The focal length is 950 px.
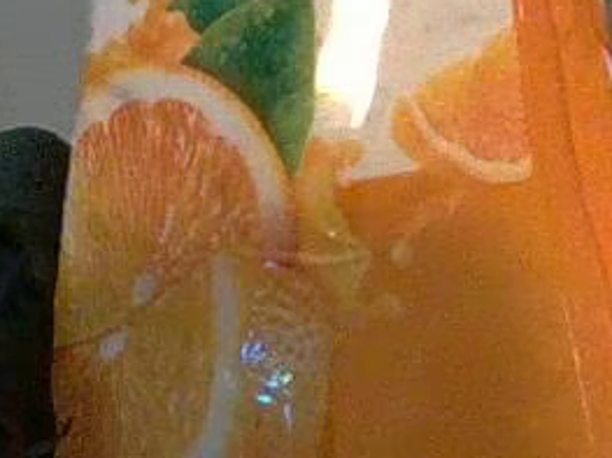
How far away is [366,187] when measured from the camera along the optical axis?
6.7 cm

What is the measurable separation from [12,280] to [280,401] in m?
0.02

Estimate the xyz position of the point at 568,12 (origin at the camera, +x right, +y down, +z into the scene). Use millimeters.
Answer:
(19, -16, 70)

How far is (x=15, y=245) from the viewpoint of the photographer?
7.5 cm

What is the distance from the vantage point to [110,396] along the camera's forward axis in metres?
0.07

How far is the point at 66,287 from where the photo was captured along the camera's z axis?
7.4cm

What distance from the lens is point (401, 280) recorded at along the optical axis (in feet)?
0.22

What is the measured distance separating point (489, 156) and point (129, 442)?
0.105 ft

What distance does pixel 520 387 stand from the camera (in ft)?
0.22

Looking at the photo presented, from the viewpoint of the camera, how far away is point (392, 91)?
0.07 meters

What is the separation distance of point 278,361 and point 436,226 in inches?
0.56

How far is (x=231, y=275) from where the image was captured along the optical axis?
0.07 meters

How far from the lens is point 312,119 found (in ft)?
0.22

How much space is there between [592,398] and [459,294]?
0.01m

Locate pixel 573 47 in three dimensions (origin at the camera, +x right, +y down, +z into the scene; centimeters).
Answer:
(1.9, -1.3, 7.0)

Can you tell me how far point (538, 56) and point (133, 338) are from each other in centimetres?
3.5

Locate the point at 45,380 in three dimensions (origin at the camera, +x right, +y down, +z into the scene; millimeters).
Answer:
(-20, 11, 72)
